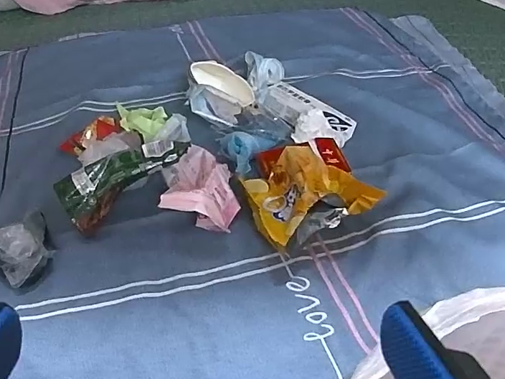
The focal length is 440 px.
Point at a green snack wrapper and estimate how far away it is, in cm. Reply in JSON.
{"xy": [87, 195], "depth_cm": 42.2}
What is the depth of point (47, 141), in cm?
55.9
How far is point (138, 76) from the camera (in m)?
0.672
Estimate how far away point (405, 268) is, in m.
0.386
